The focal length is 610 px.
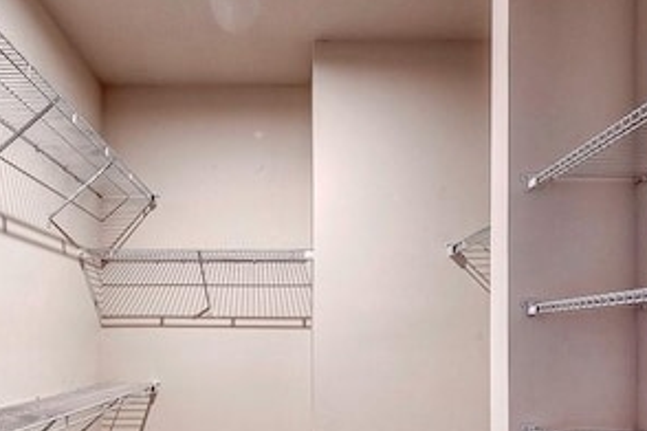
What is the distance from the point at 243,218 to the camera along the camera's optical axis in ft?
9.48

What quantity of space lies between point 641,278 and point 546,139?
394 millimetres

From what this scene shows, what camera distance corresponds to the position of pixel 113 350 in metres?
2.72

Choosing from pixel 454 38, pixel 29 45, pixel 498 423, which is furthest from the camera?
pixel 454 38

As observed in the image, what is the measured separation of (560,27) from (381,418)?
149cm

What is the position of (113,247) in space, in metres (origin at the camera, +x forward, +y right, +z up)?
(2.81, -1.00, -0.16)

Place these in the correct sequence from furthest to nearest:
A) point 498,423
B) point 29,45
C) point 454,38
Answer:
point 454,38 > point 29,45 > point 498,423

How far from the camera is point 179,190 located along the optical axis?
290cm

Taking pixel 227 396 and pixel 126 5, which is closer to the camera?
pixel 126 5

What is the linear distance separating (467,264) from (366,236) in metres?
0.42

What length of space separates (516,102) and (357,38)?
46.8 inches

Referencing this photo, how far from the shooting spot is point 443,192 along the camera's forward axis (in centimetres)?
250

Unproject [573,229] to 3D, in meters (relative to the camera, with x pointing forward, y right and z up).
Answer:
(1.48, 0.59, -0.05)

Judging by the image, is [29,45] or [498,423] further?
[29,45]

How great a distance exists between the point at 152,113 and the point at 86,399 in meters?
1.49

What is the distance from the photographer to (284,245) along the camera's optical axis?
2.87 metres

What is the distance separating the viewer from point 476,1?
2353mm

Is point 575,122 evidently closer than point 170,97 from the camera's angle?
Yes

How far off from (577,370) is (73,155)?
1.91 meters

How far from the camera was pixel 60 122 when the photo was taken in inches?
79.5

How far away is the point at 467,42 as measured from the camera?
8.58 feet

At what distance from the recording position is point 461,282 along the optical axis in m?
2.44

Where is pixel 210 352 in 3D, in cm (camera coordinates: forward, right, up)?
(275, -54, -65)
